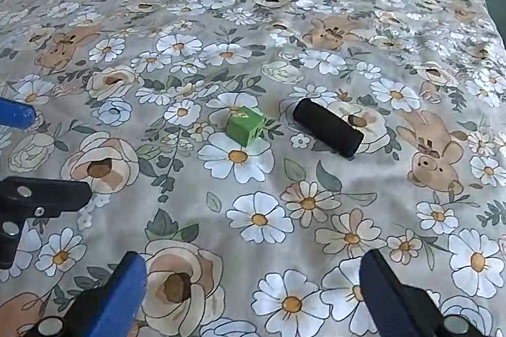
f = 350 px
**Suppose the cylinder at pixel column 327, row 135 leans over sideways onto the cube at pixel column 247, row 128. Which side of the cylinder at pixel column 327, row 135 should be propped, right or left, camera's view?**
left

**Filling the blank in 'the cube at pixel column 247, row 128 is to the ___ of the cylinder at pixel column 327, row 135', which word makes it true, left or right?**
left

